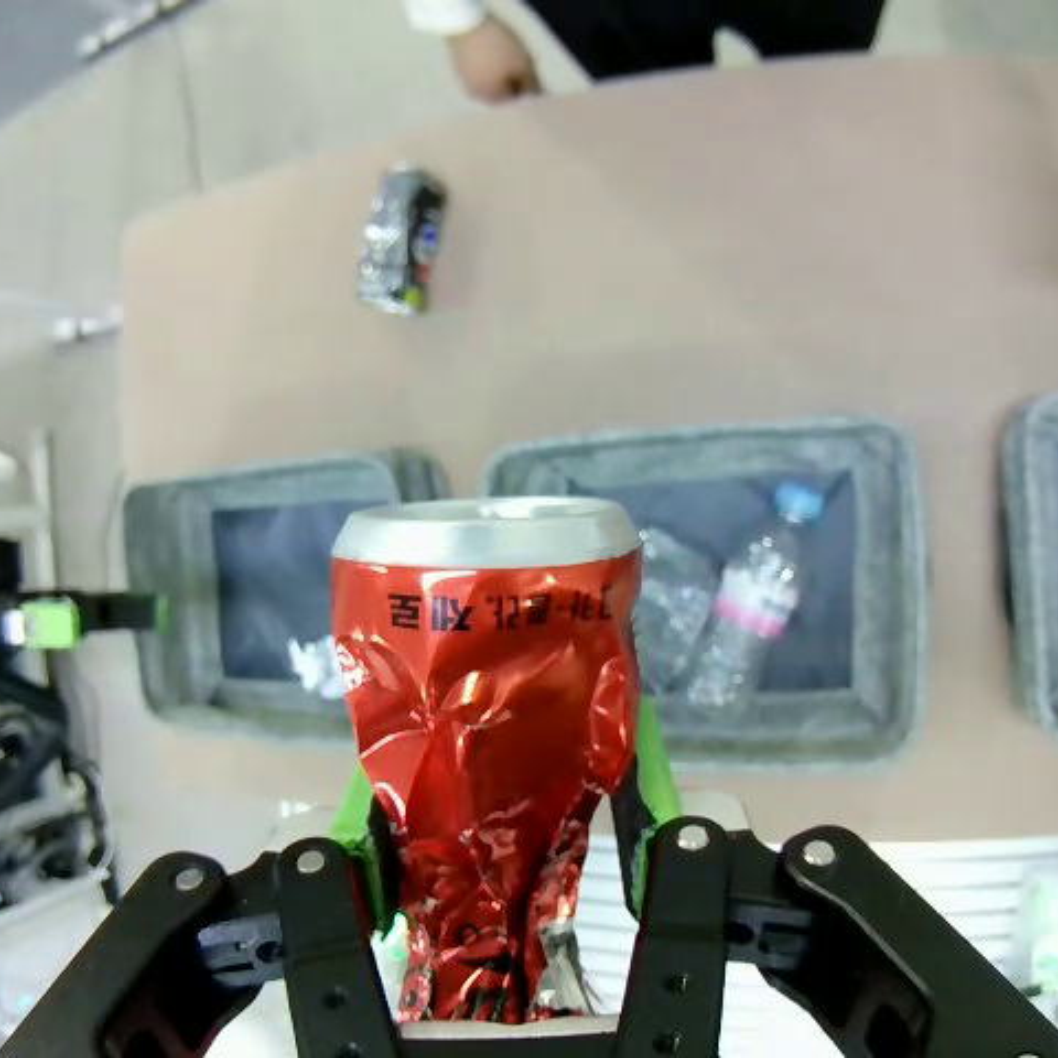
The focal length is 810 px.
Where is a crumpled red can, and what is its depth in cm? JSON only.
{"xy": [490, 730], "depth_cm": 11.3}
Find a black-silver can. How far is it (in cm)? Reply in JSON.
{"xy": [402, 234], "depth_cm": 59.1}
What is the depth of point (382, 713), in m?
0.118
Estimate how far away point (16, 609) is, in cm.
40.2
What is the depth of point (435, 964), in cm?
12.0
